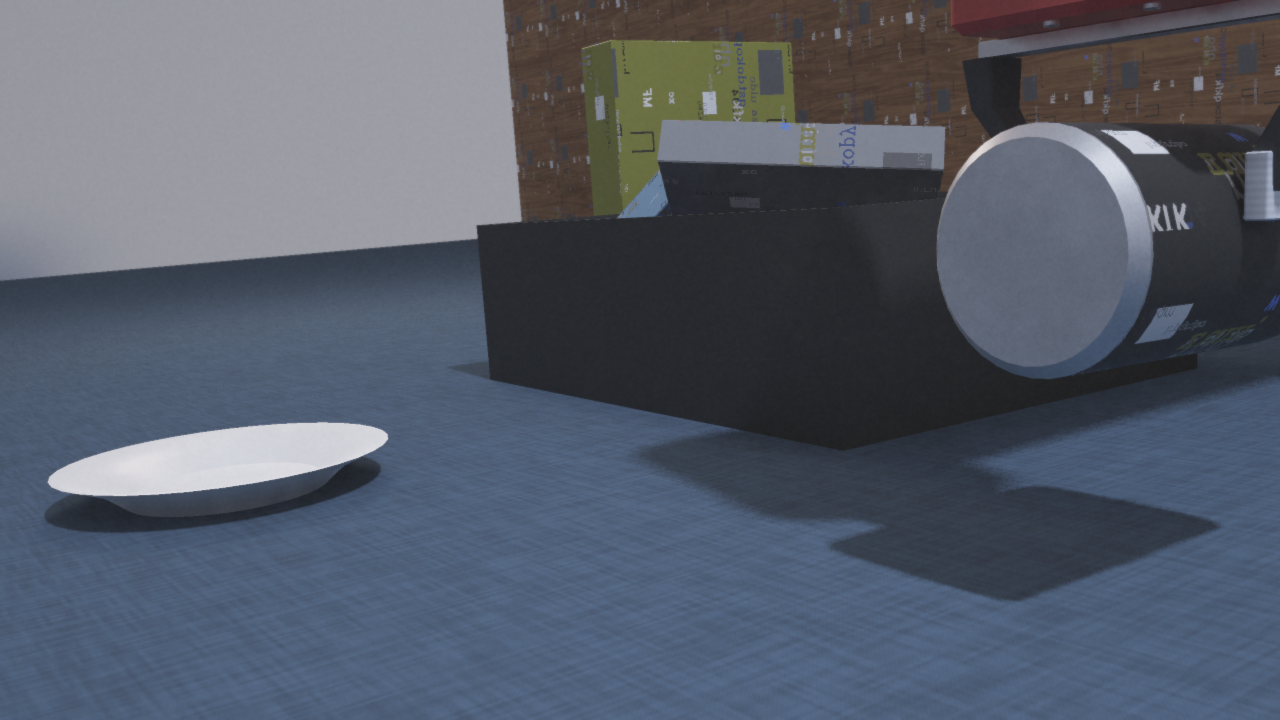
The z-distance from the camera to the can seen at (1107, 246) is 13in.
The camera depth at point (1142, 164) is 13in.
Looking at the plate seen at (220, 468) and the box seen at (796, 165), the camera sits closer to the plate.
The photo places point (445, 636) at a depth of 15in.
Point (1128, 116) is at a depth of 122in.
